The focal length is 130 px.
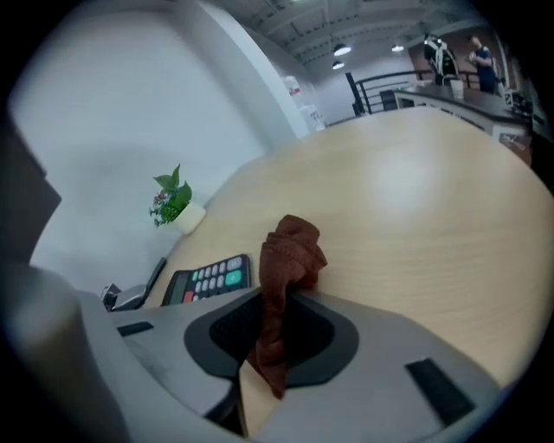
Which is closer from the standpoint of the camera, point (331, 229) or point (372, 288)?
point (372, 288)

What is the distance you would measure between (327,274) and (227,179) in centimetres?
76.2

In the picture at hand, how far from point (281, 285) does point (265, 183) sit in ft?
1.00

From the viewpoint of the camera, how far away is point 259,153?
1.01 meters

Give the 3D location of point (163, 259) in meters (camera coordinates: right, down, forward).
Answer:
(-0.445, 0.150, 0.410)

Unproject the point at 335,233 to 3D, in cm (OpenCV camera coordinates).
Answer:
(6.8, 1.4, 14.2)

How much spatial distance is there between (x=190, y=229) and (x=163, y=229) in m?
0.17

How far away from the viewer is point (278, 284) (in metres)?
0.09

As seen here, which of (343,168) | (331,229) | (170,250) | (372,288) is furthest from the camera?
(170,250)

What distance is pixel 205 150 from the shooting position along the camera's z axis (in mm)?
636

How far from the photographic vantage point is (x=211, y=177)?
66.0 cm

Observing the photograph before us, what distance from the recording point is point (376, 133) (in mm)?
237

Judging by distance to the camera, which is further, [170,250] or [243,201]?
[170,250]

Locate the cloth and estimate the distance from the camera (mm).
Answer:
(291, 251), 95 mm

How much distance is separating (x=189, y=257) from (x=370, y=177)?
43.8cm

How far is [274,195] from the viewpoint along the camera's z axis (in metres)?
0.28

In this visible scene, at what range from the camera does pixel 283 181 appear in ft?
1.00

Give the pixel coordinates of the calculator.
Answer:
[207, 279]

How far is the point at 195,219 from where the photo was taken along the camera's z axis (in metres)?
0.44
